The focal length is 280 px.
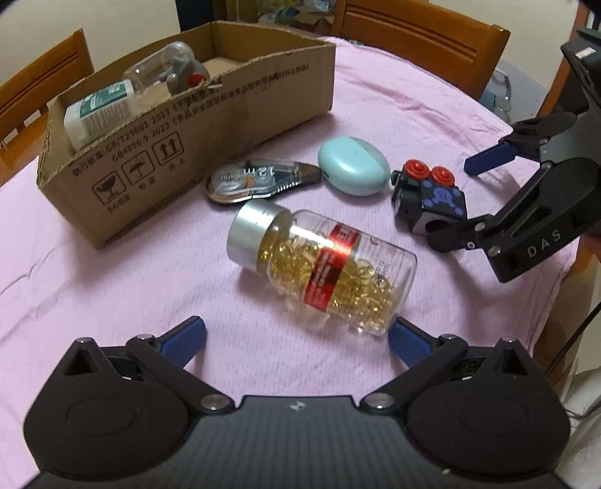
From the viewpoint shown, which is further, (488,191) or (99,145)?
(488,191)

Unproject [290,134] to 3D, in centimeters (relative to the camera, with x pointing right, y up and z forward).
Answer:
(-0.6, 10.7, 23.9)

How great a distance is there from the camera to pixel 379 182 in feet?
0.62

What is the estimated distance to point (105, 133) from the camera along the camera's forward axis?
0.22 m

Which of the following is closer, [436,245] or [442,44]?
[436,245]

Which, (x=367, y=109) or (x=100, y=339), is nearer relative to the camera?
(x=100, y=339)

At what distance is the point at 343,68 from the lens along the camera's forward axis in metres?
0.32

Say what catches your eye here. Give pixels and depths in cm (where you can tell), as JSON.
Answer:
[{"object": "clear jar", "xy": [158, 70]}, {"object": "clear capsule bottle", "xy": [323, 267]}, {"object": "white bottle", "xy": [100, 111], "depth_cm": 20.0}, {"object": "grey toy", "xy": [184, 75], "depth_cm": 20.6}]

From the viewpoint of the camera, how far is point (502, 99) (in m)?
1.01

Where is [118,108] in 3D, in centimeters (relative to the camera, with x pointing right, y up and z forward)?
(-18.1, 14.6, 21.2)

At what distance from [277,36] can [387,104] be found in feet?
0.48

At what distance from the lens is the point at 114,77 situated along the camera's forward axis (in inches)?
10.11

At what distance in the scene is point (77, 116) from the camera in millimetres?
189

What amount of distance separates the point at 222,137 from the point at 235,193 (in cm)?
4.7

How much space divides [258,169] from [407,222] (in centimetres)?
11.5

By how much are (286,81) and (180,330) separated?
7.51 inches

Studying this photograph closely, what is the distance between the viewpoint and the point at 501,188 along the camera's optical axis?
21.3 cm

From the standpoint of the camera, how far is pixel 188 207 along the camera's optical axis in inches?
7.69
